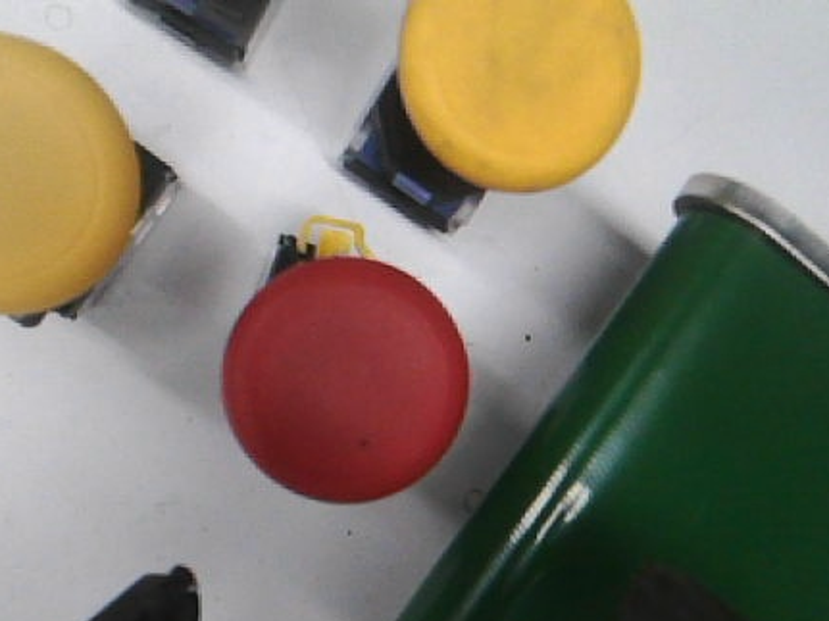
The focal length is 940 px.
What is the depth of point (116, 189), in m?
0.13
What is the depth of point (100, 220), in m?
0.13
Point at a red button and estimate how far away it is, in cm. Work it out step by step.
Location: (345, 364)
Opposite edges: (224, 379), (468, 379)
Apparent span = 468 − 224 = 244 px
Actual span ≈ 3.7 cm
Distance = focal length × actual span / apparent span = 940 × 3.7 / 244 = 14.3 cm
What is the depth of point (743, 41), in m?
0.23
